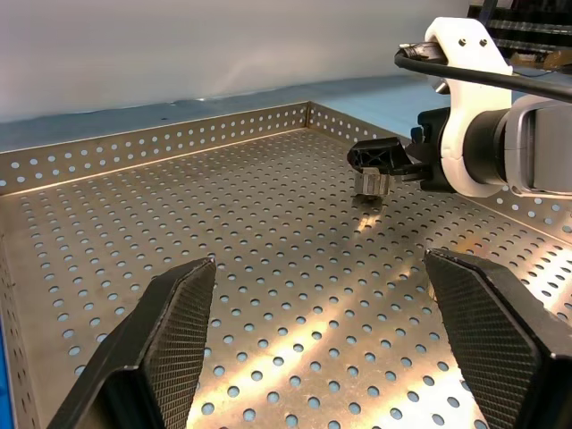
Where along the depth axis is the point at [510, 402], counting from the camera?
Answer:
about 2.6 in
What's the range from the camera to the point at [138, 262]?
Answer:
about 10.4 in
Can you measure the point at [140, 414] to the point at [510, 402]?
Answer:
about 2.7 in
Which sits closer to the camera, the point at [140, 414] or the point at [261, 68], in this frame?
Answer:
the point at [140, 414]
